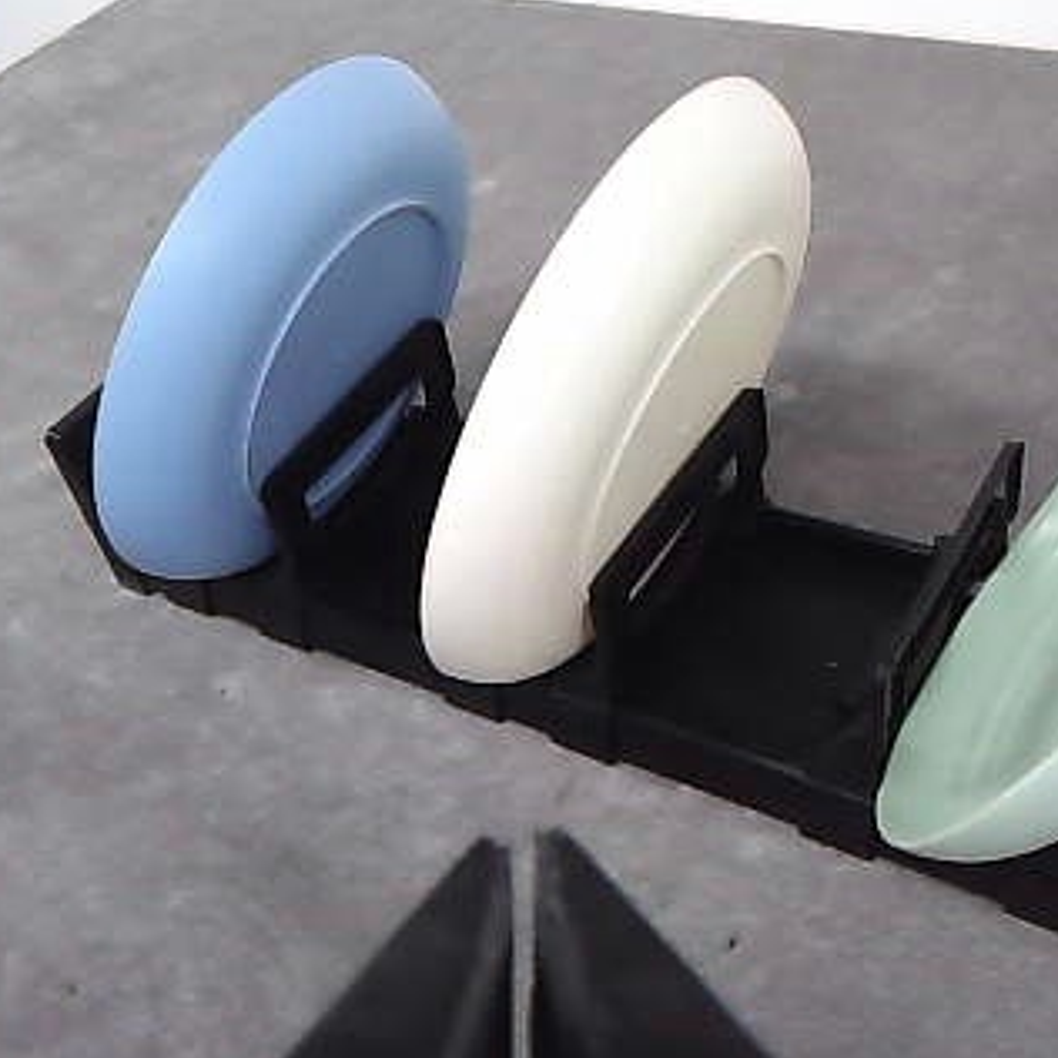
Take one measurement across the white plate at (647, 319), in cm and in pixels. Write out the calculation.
Actual span ≈ 18.9 cm
Edges: (434, 661), (786, 115)
Apparent span = √((786 - 434)² + (661 - 115)²) = 650 px
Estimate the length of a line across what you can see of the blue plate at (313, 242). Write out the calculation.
Actual span ≈ 18.5 cm
Edges: (111, 536), (433, 95)
Apparent span = √((433 - 111)² + (536 - 95)²) = 546 px
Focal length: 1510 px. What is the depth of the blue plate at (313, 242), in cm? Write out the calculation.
Distance from the camera = focal length · actual span / apparent span = 1510 · 18.5 / 546 = 51.2 cm
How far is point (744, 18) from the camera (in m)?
0.870
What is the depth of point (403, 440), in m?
0.589
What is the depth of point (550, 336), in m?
0.387
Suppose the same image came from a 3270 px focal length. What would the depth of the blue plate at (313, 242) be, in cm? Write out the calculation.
Distance from the camera = focal length · actual span / apparent span = 3270 · 18.5 / 546 = 110.8 cm
